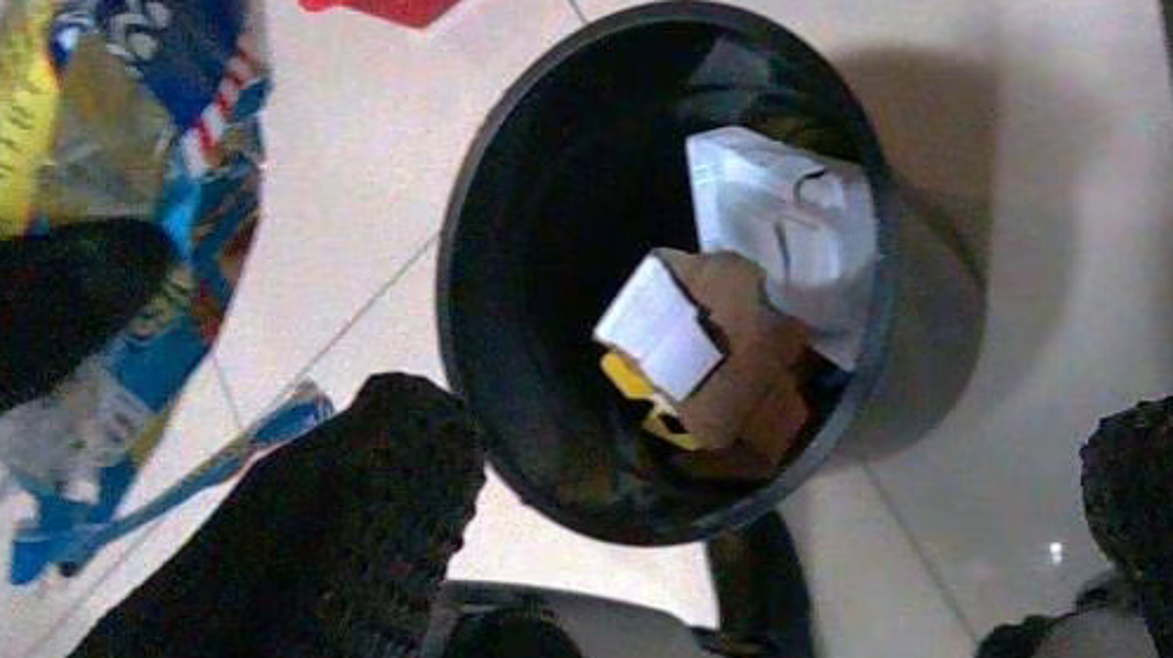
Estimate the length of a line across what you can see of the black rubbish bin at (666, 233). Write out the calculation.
True span ≈ 25.4 cm
Edges: (666, 3), (666, 543)
Apparent span = 543 - 3 = 540 px
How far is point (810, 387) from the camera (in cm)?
53.8
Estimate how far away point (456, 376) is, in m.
0.498
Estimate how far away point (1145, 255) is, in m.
0.572
